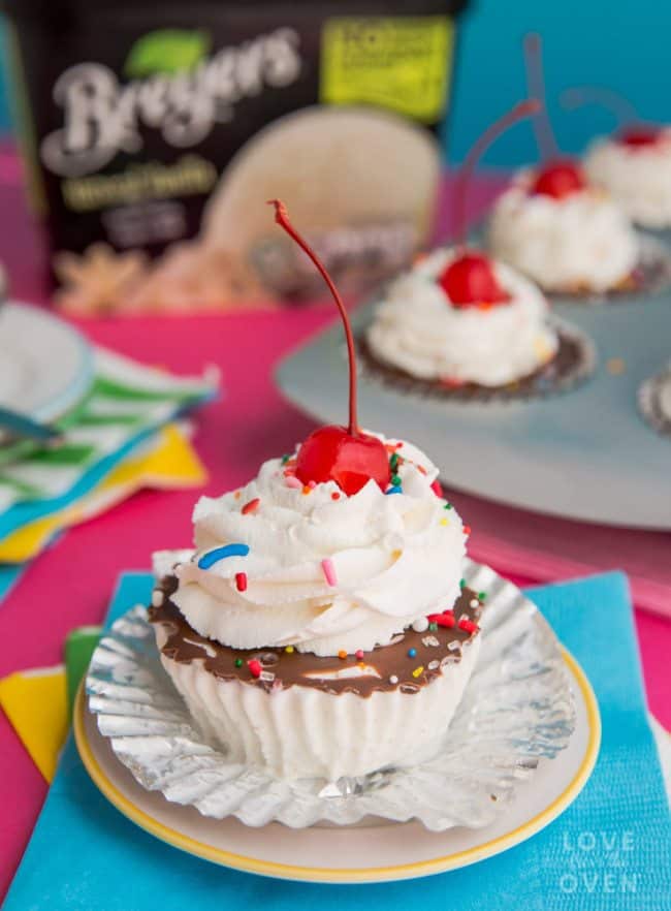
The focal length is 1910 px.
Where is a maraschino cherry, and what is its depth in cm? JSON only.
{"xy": [334, 439], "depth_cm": 42.1}
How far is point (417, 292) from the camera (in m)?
0.60
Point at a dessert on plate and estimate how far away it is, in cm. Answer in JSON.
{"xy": [323, 606], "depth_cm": 40.9}
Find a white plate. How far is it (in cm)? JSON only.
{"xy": [351, 842], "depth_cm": 39.3}
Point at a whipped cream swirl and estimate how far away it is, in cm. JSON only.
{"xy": [294, 548], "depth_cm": 41.2}
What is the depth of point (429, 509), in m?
0.42
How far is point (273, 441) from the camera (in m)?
0.61
